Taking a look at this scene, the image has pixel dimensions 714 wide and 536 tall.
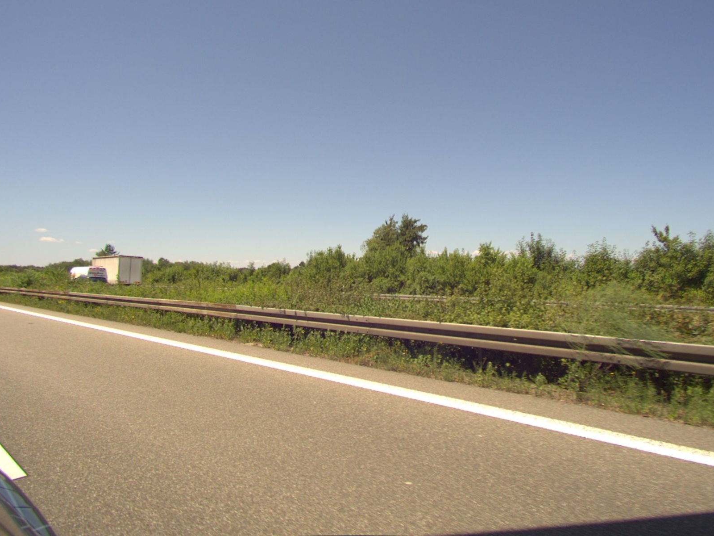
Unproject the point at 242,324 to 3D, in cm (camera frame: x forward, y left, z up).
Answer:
(1069, 274, -132)

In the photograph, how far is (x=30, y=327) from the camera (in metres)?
12.6

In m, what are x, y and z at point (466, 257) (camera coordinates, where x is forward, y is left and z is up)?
(35.82, -8.79, 0.88)

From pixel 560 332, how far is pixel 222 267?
61.7m

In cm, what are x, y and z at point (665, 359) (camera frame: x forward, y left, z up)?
(475, -330, -95)

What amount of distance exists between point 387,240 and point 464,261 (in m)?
40.0

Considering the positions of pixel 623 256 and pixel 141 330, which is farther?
pixel 623 256

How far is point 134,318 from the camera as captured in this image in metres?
13.2

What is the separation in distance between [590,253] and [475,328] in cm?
2824

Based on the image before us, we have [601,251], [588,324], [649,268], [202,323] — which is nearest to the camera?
[588,324]

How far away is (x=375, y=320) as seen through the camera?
7345 millimetres

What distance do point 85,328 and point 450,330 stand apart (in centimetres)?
1041

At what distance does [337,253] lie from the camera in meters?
42.7

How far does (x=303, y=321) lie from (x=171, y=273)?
6846 cm

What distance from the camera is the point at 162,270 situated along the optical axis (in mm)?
74214

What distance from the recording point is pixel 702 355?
461 centimetres

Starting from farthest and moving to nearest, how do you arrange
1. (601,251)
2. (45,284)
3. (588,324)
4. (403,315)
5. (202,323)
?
1. (601,251)
2. (45,284)
3. (202,323)
4. (403,315)
5. (588,324)

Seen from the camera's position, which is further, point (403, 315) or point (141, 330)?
point (141, 330)

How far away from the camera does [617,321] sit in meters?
5.69

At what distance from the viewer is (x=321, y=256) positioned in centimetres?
4406

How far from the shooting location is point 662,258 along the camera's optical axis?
2872 centimetres

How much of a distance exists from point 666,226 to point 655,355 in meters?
28.9

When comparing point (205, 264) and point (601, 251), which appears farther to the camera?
point (205, 264)
